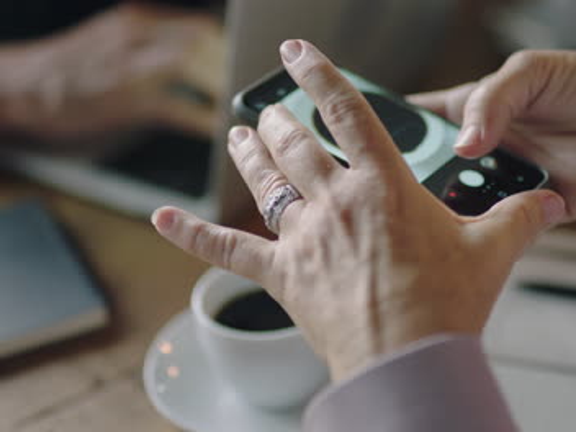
Is it the smartphone or the silver ring at (279, 205) that's farther from the camera? smartphone
Is the silver ring at (279, 205) bigger than the smartphone, or the other way around? smartphone
Find the distance between the white coffee mug at (254, 351) and the camera. Give it in inches. Round it. Number only. 22
